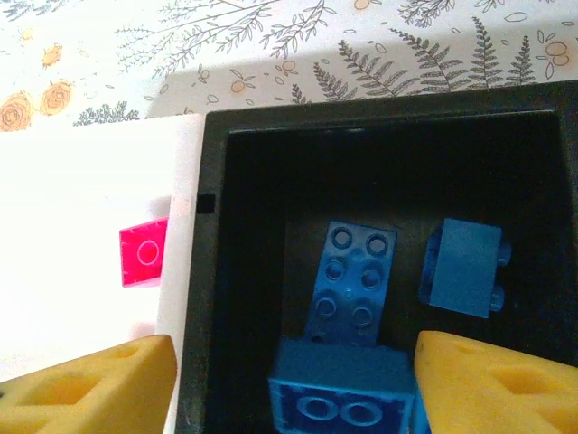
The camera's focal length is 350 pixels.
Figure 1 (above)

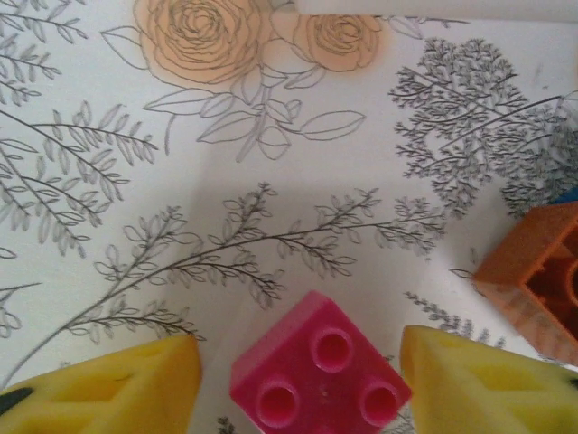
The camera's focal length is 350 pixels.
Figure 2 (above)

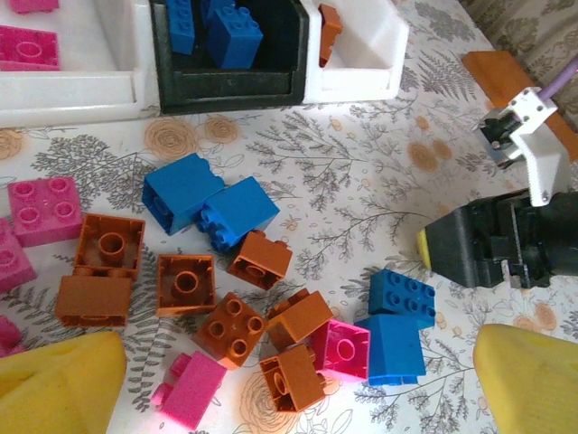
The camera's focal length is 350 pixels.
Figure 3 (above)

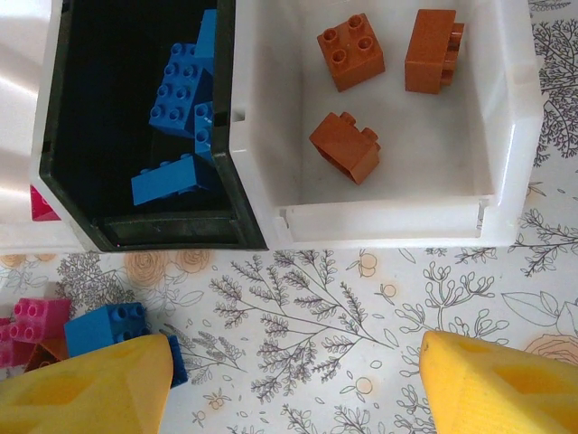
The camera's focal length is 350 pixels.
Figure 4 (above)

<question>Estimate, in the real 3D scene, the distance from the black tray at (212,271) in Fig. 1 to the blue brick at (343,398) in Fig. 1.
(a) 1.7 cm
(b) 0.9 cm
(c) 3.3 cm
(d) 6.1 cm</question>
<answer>(d) 6.1 cm</answer>
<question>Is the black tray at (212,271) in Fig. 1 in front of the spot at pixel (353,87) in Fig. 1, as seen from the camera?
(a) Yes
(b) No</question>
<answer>(a) Yes</answer>
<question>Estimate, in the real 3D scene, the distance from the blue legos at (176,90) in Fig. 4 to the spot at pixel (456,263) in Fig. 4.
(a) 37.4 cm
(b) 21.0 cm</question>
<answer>(b) 21.0 cm</answer>
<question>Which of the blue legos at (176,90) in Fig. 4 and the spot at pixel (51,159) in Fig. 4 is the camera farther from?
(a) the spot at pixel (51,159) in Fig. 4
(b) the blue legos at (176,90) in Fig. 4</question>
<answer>(b) the blue legos at (176,90) in Fig. 4</answer>
